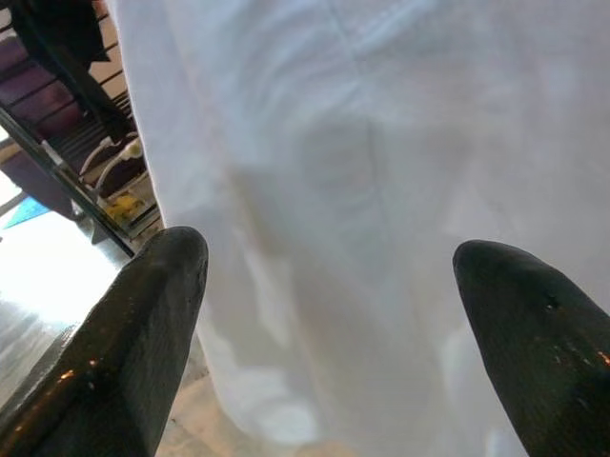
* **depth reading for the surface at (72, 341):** 2.3 inches
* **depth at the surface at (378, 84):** 4.8 inches
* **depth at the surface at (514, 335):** 3.0 inches
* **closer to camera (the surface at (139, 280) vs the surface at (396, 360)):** the surface at (139, 280)
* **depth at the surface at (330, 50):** 4.7 inches
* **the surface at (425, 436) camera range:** 5.9 inches
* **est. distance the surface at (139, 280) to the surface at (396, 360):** 4.0 inches
